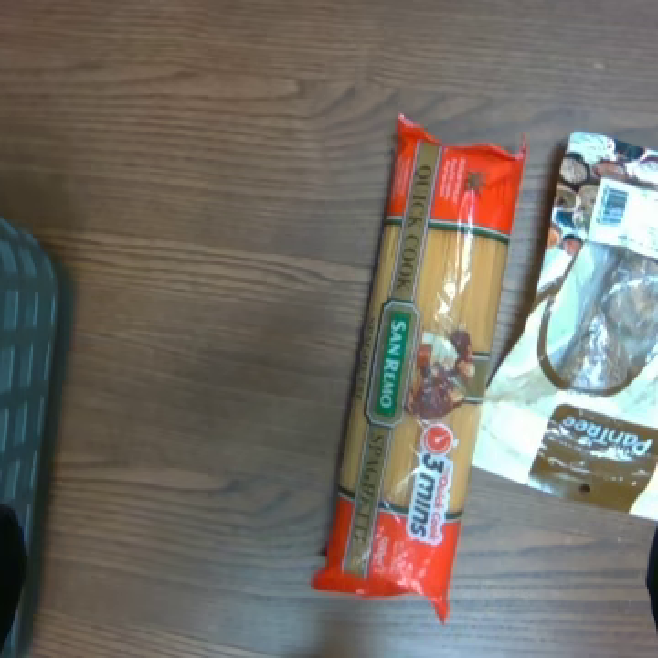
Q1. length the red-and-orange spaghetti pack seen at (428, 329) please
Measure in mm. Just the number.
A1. 285

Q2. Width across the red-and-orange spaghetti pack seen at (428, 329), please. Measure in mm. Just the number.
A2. 80

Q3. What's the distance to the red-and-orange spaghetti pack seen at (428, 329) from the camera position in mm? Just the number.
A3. 368

